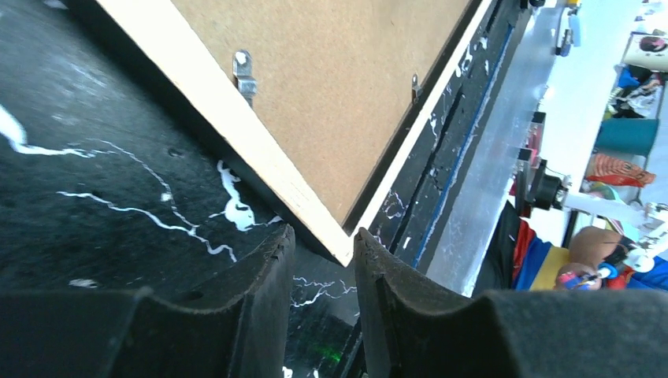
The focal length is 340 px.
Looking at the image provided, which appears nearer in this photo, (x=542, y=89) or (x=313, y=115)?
(x=313, y=115)

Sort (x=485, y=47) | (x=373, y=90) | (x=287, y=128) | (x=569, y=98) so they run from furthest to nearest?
(x=569, y=98)
(x=485, y=47)
(x=373, y=90)
(x=287, y=128)

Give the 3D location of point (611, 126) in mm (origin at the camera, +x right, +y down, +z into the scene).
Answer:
(1885, -438, 2231)

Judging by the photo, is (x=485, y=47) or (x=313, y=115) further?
(x=485, y=47)

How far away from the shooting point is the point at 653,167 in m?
2.094

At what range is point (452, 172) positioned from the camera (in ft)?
1.338

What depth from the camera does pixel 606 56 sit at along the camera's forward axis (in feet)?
7.217

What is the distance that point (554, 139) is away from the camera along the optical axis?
2109 millimetres

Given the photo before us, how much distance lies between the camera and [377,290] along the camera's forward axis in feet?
0.263

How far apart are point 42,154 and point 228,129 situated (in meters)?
0.051

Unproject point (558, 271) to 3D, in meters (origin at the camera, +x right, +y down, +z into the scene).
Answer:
(0.704, 0.241, 1.029)

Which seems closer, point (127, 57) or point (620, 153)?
point (127, 57)

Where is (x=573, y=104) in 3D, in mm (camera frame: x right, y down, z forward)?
(1581, -565, 2161)

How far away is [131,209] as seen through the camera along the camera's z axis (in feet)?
0.378

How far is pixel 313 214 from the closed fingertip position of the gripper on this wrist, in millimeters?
19

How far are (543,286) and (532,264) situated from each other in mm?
76

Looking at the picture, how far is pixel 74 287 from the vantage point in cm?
10.7

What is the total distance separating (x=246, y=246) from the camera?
0.540ft

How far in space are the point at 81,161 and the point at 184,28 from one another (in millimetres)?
49

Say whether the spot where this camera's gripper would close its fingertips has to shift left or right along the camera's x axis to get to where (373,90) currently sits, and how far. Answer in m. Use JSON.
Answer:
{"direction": "right", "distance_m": 0.029}

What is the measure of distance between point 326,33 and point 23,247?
0.446 ft

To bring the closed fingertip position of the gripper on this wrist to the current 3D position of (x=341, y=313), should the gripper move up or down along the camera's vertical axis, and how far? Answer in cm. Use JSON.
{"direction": "down", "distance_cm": 7.9}

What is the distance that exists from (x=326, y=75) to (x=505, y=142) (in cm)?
57.8

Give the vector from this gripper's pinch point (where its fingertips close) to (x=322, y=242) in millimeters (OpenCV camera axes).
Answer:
(0, 9, 31)

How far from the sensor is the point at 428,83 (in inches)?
9.98

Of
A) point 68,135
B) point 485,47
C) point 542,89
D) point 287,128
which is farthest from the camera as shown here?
point 542,89

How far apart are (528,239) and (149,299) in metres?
1.286
